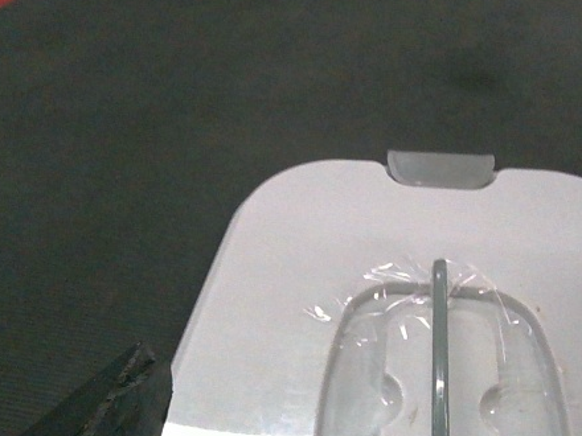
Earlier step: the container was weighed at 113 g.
- Give me the range from the camera to pixel (x=482, y=308). (in inches)
= 8.0
- Pixel (x=482, y=308) from pixel (x=299, y=189), distance? (in inches)
= 4.6
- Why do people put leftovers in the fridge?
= The cold slows the growth of bacteria, so the food keeps longer.
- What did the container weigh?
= 113 g
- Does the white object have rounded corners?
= Yes, its visible upper left corner is rounded.
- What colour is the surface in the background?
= Very dark grey, almost black.
- The spot seen at (x=439, y=407) is how far from the camera? (in inches)
= 7.3
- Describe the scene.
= A white plastic object with rounded corners lies on a dark surface. It has a recessed area partly covered by shiny clear film, with a thin grey bar running over it. A dark, blurry shape shows at the lower left edge.
